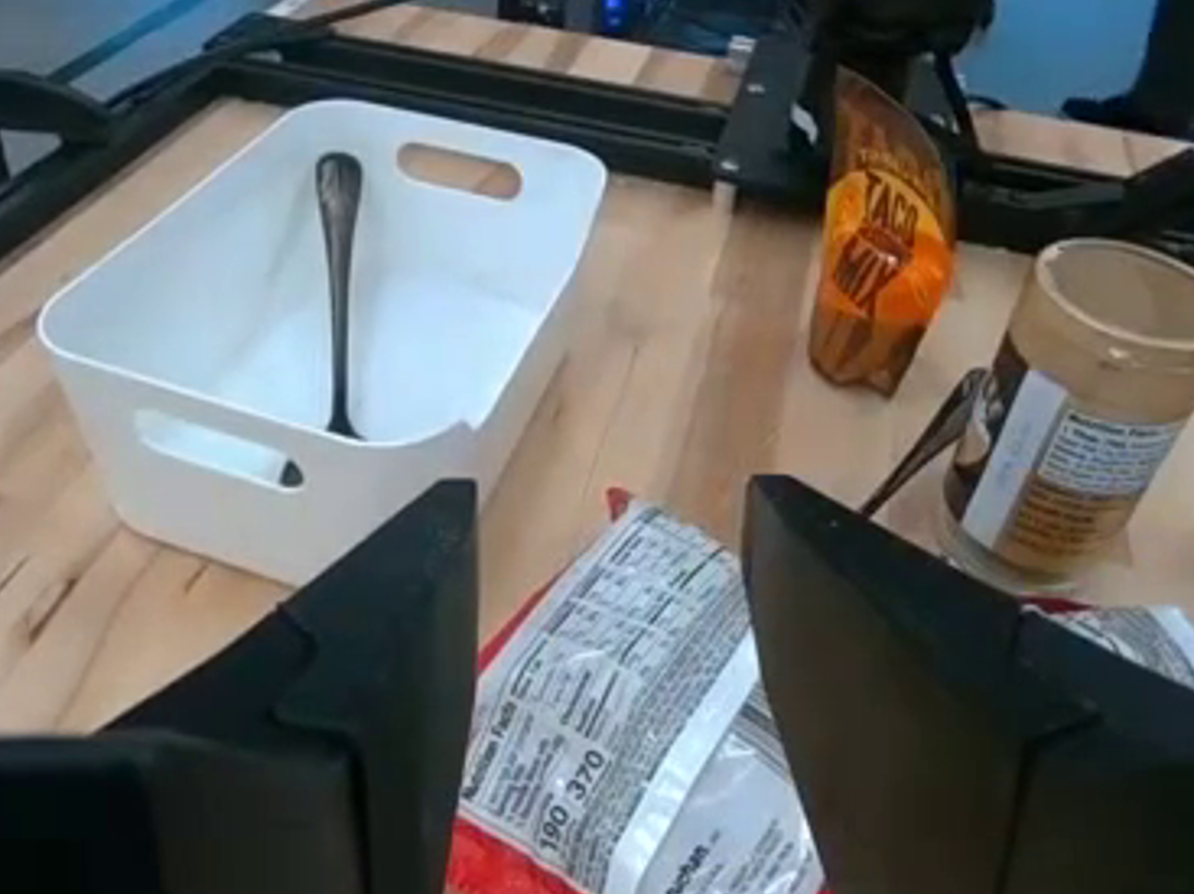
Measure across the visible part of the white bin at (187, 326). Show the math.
Real size: about 22.2 cm
Opposite edges: (119, 513), (581, 153)
Size in the image = sqrt((581 - 119)^2 + (513 - 153)^2) = 586 px
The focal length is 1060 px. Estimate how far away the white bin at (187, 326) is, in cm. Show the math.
Depth = focal length * real size / size in the image = 1060 * 22.2 / 586 = 40.2 cm
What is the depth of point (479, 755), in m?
0.272
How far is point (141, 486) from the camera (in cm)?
34.0
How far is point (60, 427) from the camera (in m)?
0.402
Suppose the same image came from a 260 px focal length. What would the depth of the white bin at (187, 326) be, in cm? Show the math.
Depth = focal length * real size / size in the image = 260 * 22.2 / 586 = 9.8 cm
